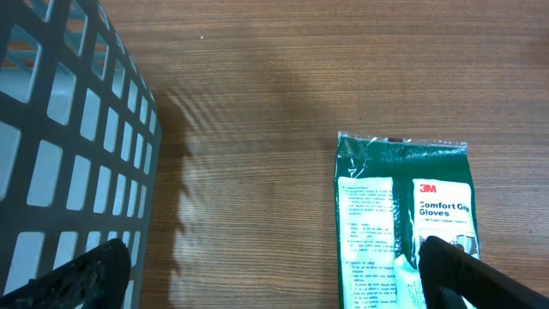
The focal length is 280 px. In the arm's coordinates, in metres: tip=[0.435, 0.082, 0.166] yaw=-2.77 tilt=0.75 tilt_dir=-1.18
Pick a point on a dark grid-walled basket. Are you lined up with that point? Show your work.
Dark grid-walled basket: at (81, 134)
Spot straight below the gripper: (277, 243)
Offset right in the image ≈ -0.101 m
Offset up in the image ≈ 0.054 m
Image right, in the arm's axes = (cos(yaw), sin(yaw)) = (cos(-2.77), sin(-2.77)) = (-0.932, -0.363)
Image up, in the arm's axes = (-sin(yaw), cos(yaw)) = (0.363, -0.932)
Move = offset right × image right + offset up × image up = -0.101 × (-0.932, -0.363) + 0.054 × (0.363, -0.932) = (0.114, -0.014) m
Target = tip + move = (0.435, 0.082) + (0.114, -0.014) = (0.549, 0.068) m
Length of the move = √(0.114² + (-0.014)²) = 0.115 m
Lined up (within 0.02 m)? 0.115 ≥ 0.02, so no
